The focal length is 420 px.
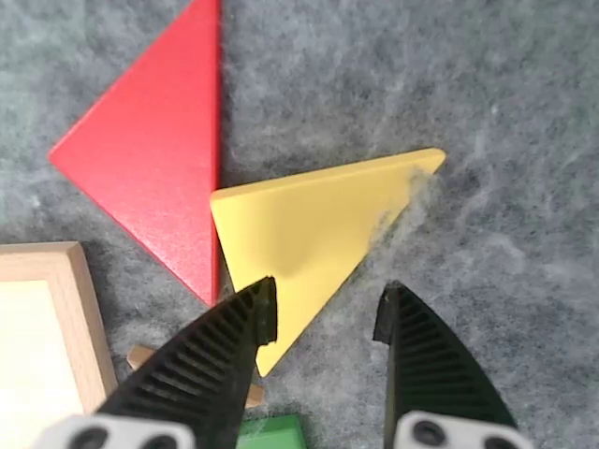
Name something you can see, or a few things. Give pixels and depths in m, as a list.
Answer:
- red triangle (154,144): 0.129 m
- yellow triangle (309,225): 0.131 m

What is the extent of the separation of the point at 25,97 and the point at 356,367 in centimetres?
14.1

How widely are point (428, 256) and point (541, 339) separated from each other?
2.01 inches

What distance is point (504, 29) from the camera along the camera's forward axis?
11.9 cm

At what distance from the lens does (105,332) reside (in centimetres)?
15.2

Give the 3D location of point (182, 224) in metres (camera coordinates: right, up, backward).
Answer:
(-0.041, 0.000, -0.137)

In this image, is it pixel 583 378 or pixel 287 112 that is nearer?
pixel 287 112

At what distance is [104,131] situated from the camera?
12.8 cm

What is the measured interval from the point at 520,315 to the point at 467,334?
0.062 ft

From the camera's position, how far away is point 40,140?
0.134 meters

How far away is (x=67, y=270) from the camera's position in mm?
136

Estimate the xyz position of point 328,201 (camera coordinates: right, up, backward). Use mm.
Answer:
(6, 7, -128)

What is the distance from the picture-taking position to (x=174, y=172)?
131mm

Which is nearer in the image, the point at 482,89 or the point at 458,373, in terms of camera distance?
the point at 458,373

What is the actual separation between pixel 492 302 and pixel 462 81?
2.89 inches

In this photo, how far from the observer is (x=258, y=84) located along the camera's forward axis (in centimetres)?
12.6

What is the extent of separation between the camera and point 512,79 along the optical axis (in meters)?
0.123

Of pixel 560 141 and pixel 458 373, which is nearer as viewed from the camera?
pixel 458 373
